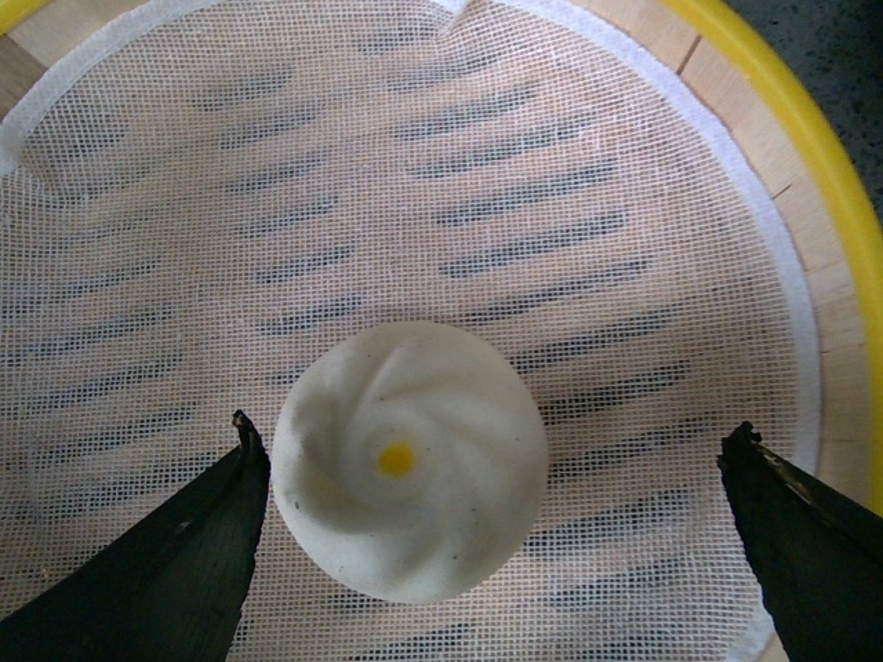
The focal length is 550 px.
[request] Align with the round wooden steamer basket located at (697, 37): left or right?
[reply] Right
[request] Along the approach vector, what's the offset from the TCP to the round wooden steamer basket located at (697, 37)?
[reply] Approx. 52 mm
[request] Up or down in the image to point at the round wooden steamer basket located at (697, 37)?
[reply] Up
